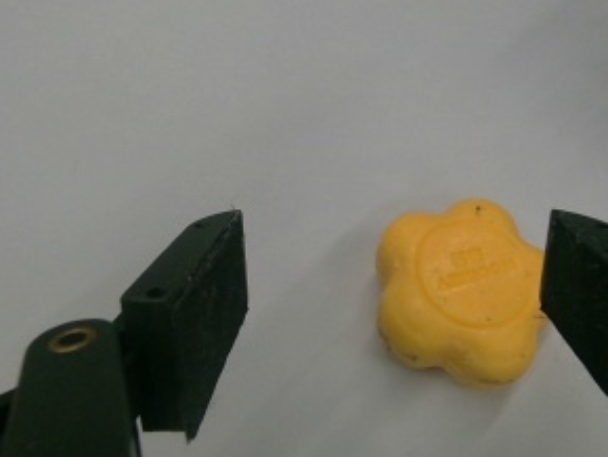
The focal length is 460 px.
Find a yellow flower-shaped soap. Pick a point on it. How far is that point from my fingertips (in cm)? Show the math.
Where the fingertips would meet: at (384, 244), depth: about 11.4 cm
Yellow flower-shaped soap: at (458, 265), depth: about 14.5 cm
Ahead = object depth - fingertip depth = 14.5 - 11.4 = 3.1 cm
Right of the fingertips: about 2.6 cm
Down from the fingertips: about 0.9 cm
Total distance = sqrt(ahead^2 + right^2 + down^2) = sqrt(3.1^2 + 2.6^2 + 0.9^2) = 4.1 cm
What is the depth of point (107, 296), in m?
0.175
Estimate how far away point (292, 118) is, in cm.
22.4
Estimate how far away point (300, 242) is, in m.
0.188
